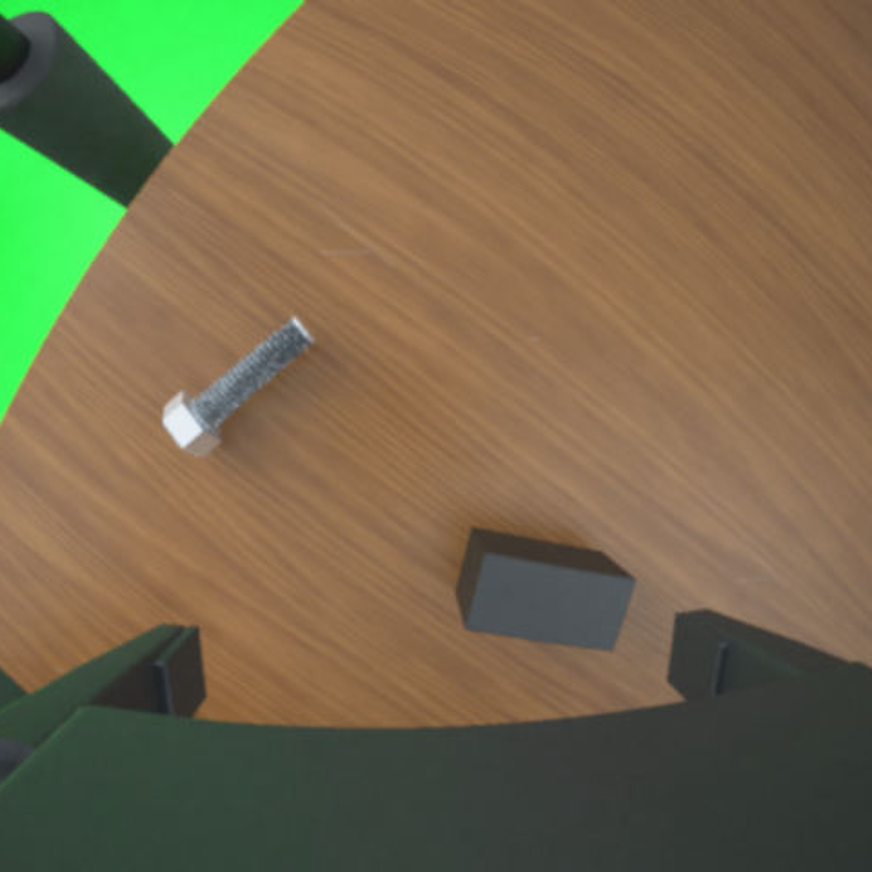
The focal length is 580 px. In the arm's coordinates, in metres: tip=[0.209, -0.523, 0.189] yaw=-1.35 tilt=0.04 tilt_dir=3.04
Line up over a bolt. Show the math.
Bolt: at (231, 389)
Spot straight below the gripper: (415, 488)
Gap right in the picture ≈ -0.097 m
Gap up in the picture ≈ 0.058 m
Picture right, in the arm's axes = (cos(yaw), sin(yaw)) = (cos(-1.35), sin(-1.35)) = (0.219, -0.976)
Picture up, in the arm's axes = (-sin(yaw), cos(yaw)) = (0.976, 0.219)
Move = gap right · picture right + gap up · picture up = -0.097 · (0.219, -0.976) + 0.058 · (0.976, 0.219) = (0.035, 0.107) m
Target = tip + move = (0.209, -0.523) + (0.035, 0.107) = (0.244, -0.416) m
Length of the move = √(0.035² + 0.107²) = 0.113 m
Lined up already (within 0.02 m)? 0.113 ≥ 0.02, so no
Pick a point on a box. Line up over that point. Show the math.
Box: at (542, 591)
Spot straight below the gripper: (415, 488)
Gap right in the picture ≈ 0.060 m
Gap up in the picture ≈ -0.042 m
Picture right, in the arm's axes = (cos(yaw), sin(yaw)) = (cos(-1.35), sin(-1.35)) = (0.219, -0.976)
Picture up, in the arm's axes = (-sin(yaw), cos(yaw)) = (0.976, 0.219)
Move = gap right · picture right + gap up · picture up = 0.060 · (0.219, -0.976) + (-0.042) · (0.976, 0.219) = (-0.028, -0.068) m
Target = tip + move = (0.209, -0.523) + (-0.028, -0.068) = (0.181, -0.591) m
Length of the move = √((-0.028)² + (-0.068)²) = 0.074 m
Lined up already (within 0.02 m)? 0.074 ≥ 0.02, so no
